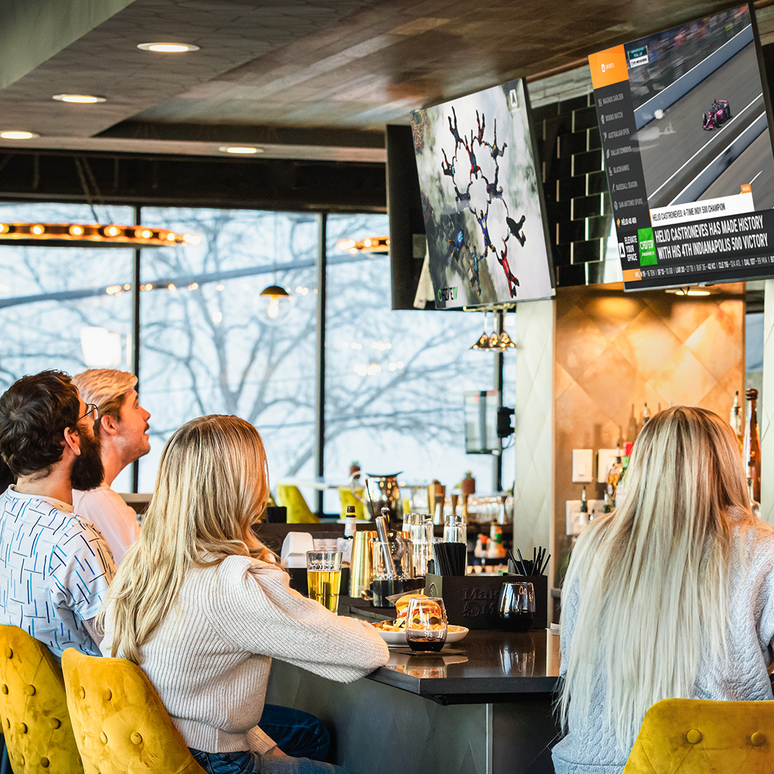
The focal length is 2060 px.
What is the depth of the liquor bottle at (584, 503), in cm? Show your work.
Edges: (585, 486), (584, 525)
Real span ≈ 17.2 cm
Apparent span = √((585 − 584)² + (525 − 486)²) = 39 px
Depth = focal length × real span / apparent span = 2060 × 17.2 / 39 = 908.5 cm
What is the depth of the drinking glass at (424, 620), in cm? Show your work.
Edges: (425, 596), (425, 651)
Real span ≈ 11.8 cm
Apparent span = 651 − 596 = 55 px
Depth = focal length × real span / apparent span = 2060 × 11.8 / 55 = 442.0 cm
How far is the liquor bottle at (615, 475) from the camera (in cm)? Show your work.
Edges: (618, 443), (612, 500)
Real span ≈ 24.7 cm
Apparent span = √((618 − 612)² + (500 − 443)²) = 57 px
Depth = focal length × real span / apparent span = 2060 × 24.7 / 57 = 892.7 cm
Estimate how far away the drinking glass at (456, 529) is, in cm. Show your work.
Edges: (454, 515), (454, 542)
Real span ≈ 7.7 cm
Apparent span = 542 − 515 = 27 px
Depth = focal length × real span / apparent span = 2060 × 7.7 / 27 = 587.5 cm
